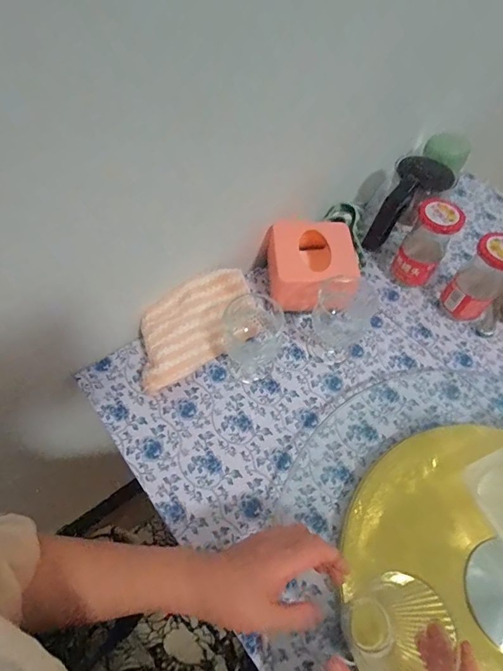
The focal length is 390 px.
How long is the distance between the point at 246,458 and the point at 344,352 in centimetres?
19.5

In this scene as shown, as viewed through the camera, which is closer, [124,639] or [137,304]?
[124,639]

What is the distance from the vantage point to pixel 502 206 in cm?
71.6

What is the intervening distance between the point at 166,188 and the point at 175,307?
0.486ft

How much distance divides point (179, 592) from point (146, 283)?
358mm

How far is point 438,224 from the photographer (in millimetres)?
504

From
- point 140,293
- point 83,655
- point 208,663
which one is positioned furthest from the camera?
point 140,293

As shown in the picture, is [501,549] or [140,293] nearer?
[501,549]

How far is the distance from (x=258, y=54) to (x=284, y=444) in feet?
1.356

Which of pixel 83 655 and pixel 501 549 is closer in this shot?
pixel 83 655

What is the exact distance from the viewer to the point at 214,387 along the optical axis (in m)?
0.500

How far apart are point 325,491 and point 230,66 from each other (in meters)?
0.440

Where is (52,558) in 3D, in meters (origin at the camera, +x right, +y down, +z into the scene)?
(-0.153, 0.171, 0.303)

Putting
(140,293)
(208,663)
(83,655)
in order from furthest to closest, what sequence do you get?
(140,293) → (208,663) → (83,655)

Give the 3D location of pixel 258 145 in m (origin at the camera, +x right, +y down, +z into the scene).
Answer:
(0.008, -0.235, 0.490)

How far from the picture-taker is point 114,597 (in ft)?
0.964

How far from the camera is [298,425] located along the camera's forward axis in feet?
1.564

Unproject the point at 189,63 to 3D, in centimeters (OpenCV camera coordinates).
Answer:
(-5.0, -22.0, 31.9)

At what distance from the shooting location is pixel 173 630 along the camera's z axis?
378 mm

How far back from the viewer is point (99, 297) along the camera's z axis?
478 mm

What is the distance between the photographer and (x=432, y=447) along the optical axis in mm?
441

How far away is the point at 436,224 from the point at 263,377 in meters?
0.295

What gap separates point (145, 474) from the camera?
0.441 metres
